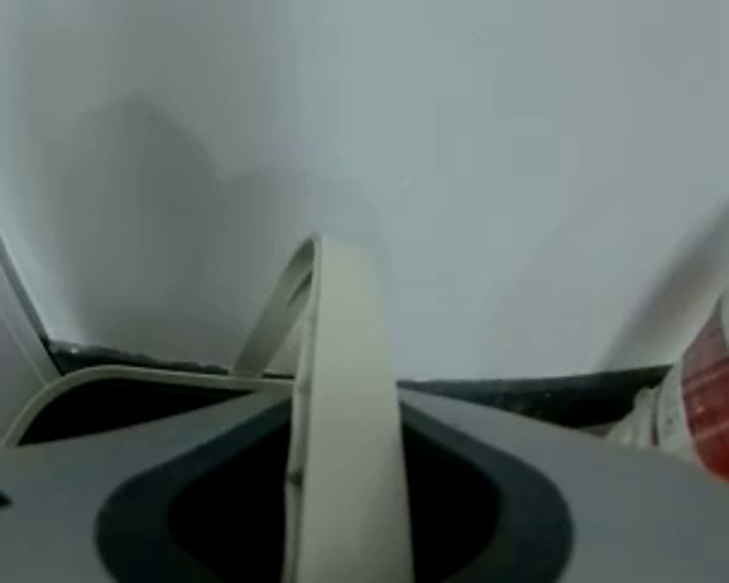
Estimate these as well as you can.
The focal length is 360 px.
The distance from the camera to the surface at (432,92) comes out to 7.1 inches.
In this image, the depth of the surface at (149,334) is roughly 12.4 inches.
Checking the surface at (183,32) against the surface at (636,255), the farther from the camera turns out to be the surface at (636,255).
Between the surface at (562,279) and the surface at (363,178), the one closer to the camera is the surface at (363,178).
